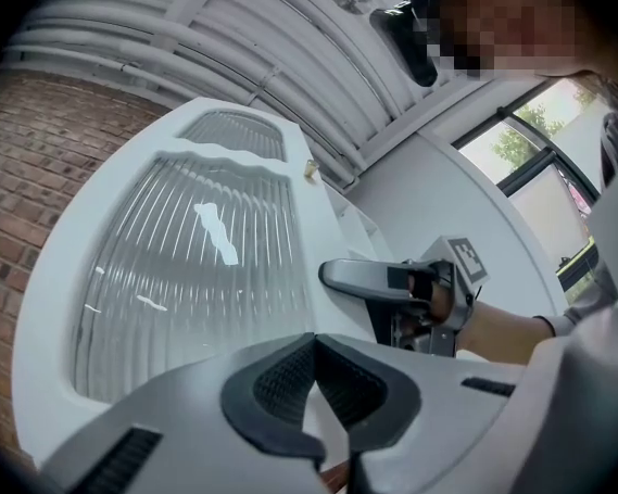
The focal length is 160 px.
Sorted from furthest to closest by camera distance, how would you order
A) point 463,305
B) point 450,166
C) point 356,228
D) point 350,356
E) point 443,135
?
point 443,135 → point 450,166 → point 356,228 → point 463,305 → point 350,356

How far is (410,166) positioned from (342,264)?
1.536 meters

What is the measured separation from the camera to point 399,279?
0.123m

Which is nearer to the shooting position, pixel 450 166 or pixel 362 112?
pixel 450 166

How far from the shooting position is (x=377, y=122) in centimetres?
129.6

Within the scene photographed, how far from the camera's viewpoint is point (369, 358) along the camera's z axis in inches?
2.60

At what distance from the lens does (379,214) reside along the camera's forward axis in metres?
1.317

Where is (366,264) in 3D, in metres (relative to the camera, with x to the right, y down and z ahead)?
(0.048, 0.014, 0.131)

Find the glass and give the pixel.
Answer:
(187,275)

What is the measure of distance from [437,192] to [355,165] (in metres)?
0.669

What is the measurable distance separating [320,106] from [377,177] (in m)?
0.806

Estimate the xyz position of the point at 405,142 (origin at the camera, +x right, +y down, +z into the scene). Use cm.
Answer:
(90.3, -100.7, 128.1)

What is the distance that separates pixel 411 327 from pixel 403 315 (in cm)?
1.6

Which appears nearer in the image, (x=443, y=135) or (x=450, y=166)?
(x=450, y=166)

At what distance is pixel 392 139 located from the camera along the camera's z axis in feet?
4.144

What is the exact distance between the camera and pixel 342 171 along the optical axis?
1263mm

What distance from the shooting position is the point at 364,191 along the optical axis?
150.8 cm

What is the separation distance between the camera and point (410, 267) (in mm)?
128
